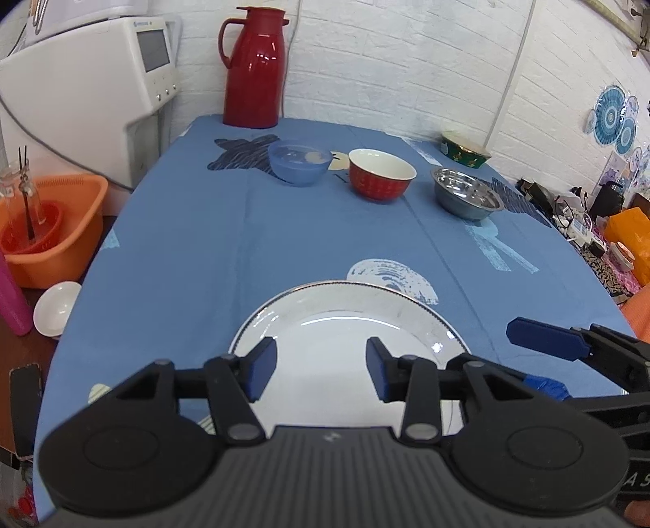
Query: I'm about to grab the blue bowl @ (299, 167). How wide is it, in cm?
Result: 9.4cm
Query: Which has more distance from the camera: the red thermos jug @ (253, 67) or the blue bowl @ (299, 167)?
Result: The red thermos jug
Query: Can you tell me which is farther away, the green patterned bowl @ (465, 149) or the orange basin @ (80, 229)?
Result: The green patterned bowl
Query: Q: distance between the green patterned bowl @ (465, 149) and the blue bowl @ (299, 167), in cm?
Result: 54.7cm
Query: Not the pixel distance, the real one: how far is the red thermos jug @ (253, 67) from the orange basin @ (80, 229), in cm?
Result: 48.7cm
